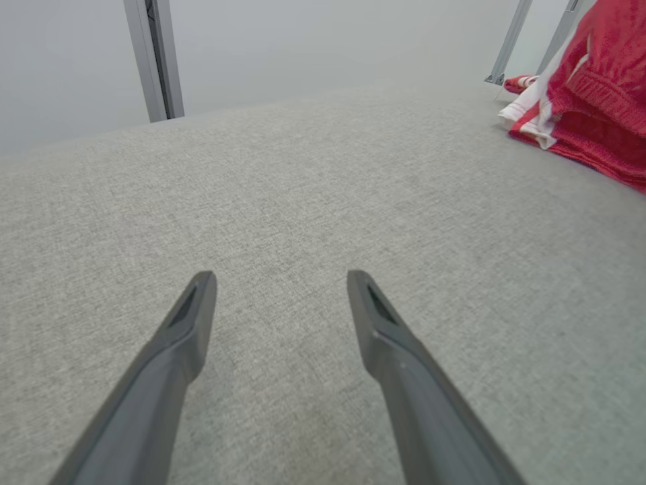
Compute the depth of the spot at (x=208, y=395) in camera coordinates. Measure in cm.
10.2 cm
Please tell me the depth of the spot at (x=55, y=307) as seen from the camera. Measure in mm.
118 mm
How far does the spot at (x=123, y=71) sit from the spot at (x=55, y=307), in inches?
19.9 in
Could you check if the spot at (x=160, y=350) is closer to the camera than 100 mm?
yep
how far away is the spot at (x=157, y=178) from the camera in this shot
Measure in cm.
19.7 cm
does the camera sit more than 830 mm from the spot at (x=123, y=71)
nope
